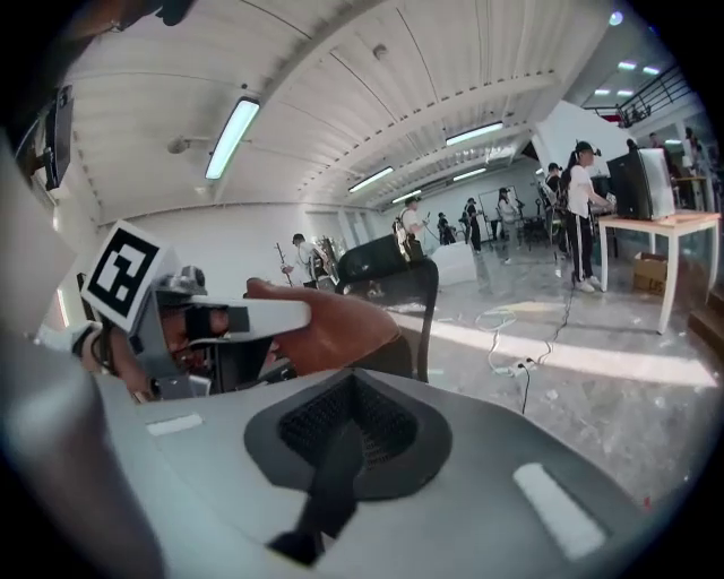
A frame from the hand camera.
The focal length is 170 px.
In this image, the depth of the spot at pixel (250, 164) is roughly 207.4cm.
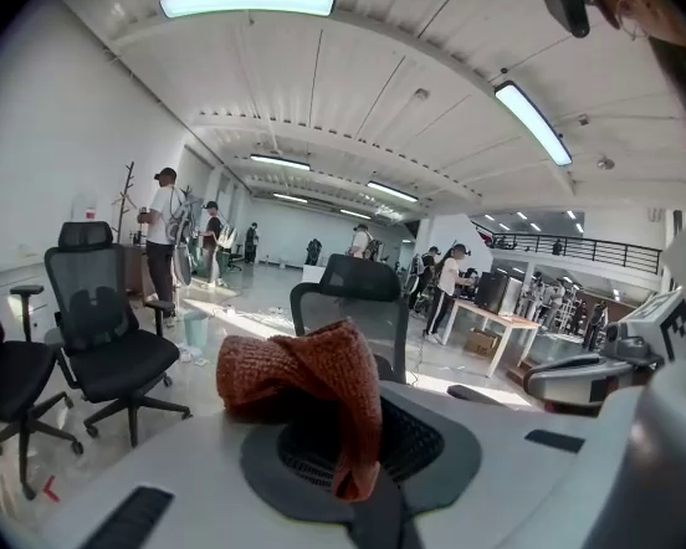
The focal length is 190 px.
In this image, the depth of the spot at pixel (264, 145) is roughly 328.6cm.
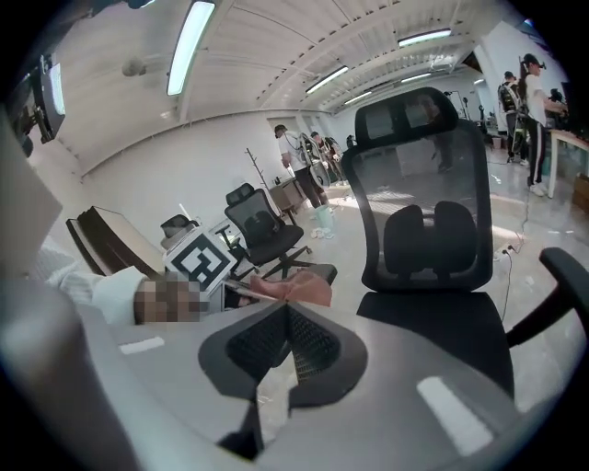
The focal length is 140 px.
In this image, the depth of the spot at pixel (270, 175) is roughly 312.9cm.
